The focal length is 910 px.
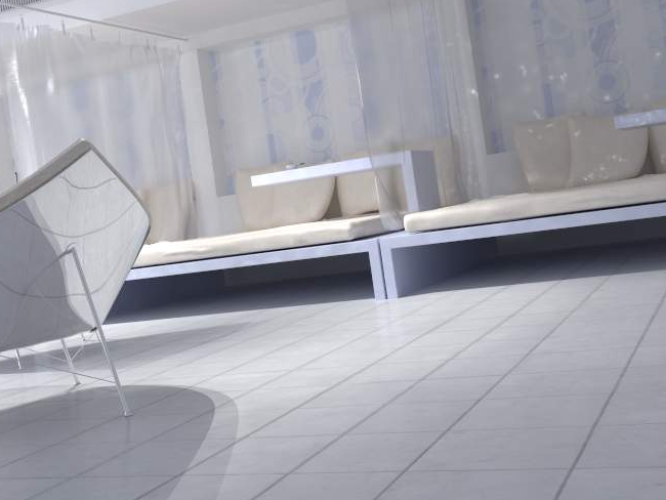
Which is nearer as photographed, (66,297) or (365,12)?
(66,297)

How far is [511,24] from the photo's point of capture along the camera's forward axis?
6.28m

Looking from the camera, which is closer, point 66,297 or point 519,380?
point 519,380

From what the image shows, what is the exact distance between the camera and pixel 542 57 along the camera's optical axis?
6.21 m

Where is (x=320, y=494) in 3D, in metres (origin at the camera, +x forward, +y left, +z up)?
(1.55, 0.02, -0.41)

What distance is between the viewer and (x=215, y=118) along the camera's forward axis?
7.28 m

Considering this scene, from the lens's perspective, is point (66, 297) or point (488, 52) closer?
point (66, 297)

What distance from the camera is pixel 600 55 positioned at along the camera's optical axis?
6049 mm

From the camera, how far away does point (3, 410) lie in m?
2.88

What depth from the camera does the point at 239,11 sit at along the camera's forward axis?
21.5 feet

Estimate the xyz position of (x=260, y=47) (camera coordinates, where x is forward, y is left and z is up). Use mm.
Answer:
(7116, 571, 1598)

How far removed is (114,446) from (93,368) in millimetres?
1444

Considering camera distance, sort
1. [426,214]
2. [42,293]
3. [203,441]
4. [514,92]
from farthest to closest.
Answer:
1. [514,92]
2. [426,214]
3. [42,293]
4. [203,441]

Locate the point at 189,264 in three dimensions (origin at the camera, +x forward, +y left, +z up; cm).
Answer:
(493, 77, -8)

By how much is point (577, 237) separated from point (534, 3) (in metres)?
1.65

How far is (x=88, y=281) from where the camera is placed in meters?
2.68

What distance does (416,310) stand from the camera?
3.84 m

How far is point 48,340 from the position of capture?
8.85ft

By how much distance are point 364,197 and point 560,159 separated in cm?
140

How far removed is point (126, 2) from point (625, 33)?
3389 mm

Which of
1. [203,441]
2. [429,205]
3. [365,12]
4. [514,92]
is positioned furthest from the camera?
[514,92]

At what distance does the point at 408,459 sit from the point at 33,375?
2.31 meters

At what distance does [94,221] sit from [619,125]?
10.1 ft
